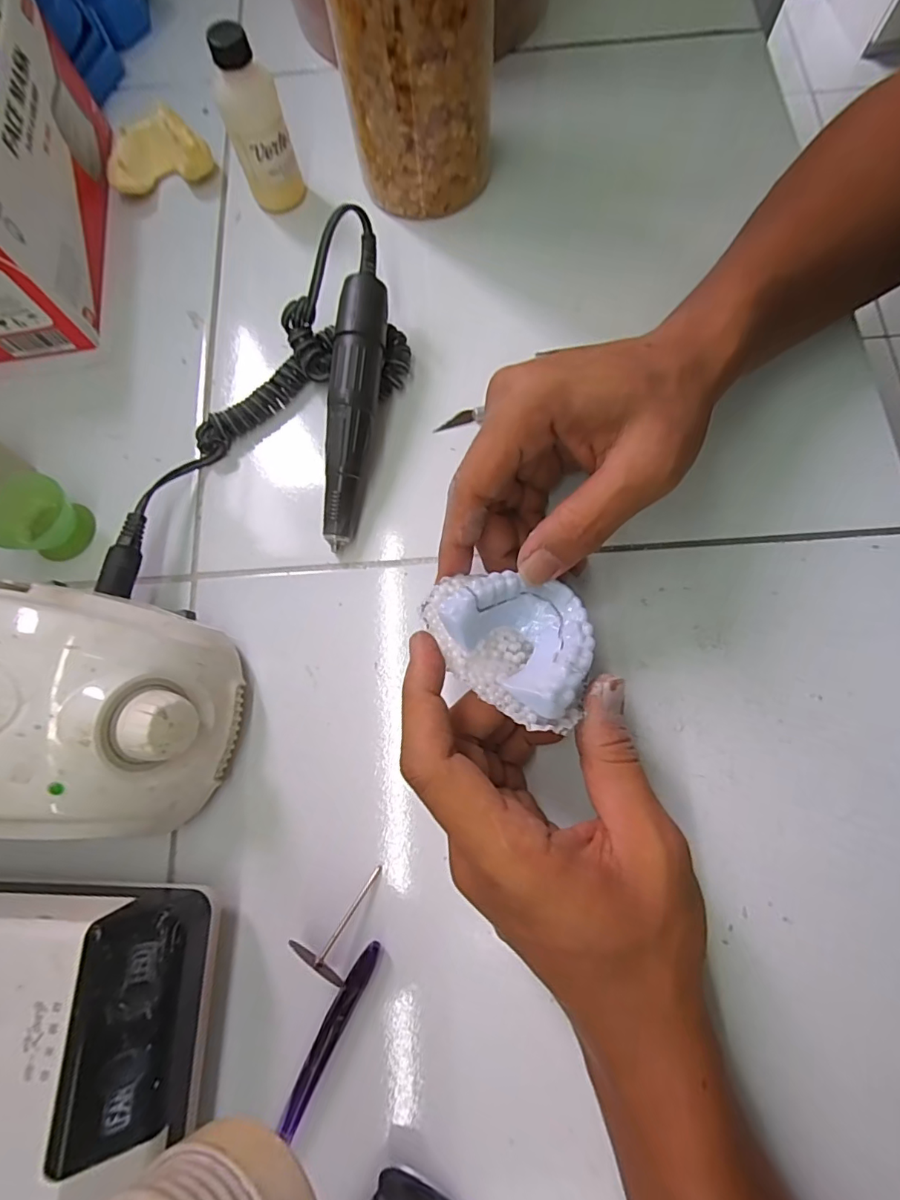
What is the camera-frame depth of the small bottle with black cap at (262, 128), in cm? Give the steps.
Opposite edges: (222, 19), (284, 213)
True span across the view ≈ 12.6 cm
Span in the image = sqrt((284 - 222)^2 + (213 - 19)^2) = 204 px
Focal length ≈ 510 px
Depth = focal length * true span / span in the image = 510 * 12.6 / 204 = 31.5 cm
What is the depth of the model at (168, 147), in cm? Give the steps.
Opposite edges: (106, 165), (217, 165)
True span across the view ≈ 7.7 cm
Span in the image = 217 - 106 = 111 px
Depth = focal length * true span / span in the image = 510 * 7.7 / 111 = 35.4 cm
